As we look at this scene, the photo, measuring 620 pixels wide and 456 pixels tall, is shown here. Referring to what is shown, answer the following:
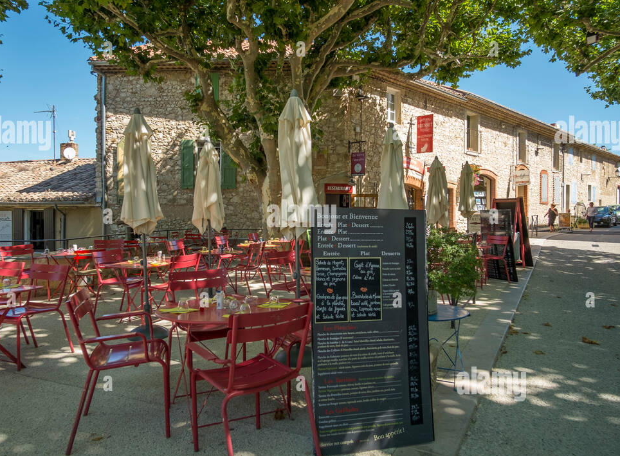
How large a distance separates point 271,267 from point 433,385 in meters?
7.77

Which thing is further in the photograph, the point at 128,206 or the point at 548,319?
the point at 548,319

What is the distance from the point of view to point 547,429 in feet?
10.1

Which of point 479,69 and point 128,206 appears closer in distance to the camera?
point 128,206

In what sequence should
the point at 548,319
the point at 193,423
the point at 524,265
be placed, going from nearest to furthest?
the point at 193,423
the point at 548,319
the point at 524,265

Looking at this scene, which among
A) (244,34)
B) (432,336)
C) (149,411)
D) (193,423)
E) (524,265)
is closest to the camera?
(193,423)

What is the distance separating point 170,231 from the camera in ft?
48.3

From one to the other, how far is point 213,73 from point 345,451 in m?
14.3

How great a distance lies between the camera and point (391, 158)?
5.45 metres

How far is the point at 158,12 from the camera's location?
885cm

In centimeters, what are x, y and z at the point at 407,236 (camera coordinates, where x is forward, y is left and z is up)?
(312, -68, -6)

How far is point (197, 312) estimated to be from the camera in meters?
3.32

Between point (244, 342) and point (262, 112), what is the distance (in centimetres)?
770

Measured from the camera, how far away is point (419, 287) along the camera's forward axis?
3086mm

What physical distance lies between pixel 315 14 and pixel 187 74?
7.40 metres

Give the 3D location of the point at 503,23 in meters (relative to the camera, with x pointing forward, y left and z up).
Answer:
(11.85, -5.03, 5.31)

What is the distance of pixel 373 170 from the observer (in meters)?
15.6

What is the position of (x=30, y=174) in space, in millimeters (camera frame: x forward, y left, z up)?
(20037, 12772, 2419)

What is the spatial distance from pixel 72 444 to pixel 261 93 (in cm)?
810

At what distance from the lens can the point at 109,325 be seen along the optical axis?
5810 millimetres

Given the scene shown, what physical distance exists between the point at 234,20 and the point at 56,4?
350cm

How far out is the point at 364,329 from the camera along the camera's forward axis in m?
2.86

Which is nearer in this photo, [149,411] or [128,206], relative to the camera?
[149,411]
